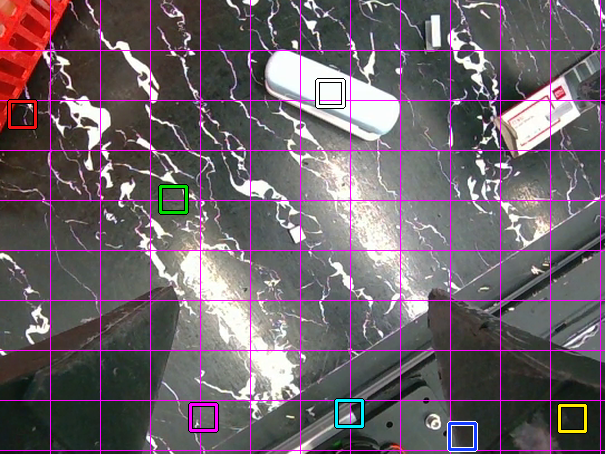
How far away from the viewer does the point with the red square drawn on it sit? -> 0.34 m
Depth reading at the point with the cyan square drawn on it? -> 0.40 m
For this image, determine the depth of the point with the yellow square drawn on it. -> 0.07 m
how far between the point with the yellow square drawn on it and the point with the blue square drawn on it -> 0.05 m
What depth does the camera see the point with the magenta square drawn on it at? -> 0.38 m
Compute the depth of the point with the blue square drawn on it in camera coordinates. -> 0.11 m
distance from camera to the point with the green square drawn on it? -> 0.36 m
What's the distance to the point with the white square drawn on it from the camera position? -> 0.32 m
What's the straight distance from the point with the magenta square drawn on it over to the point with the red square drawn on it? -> 0.29 m
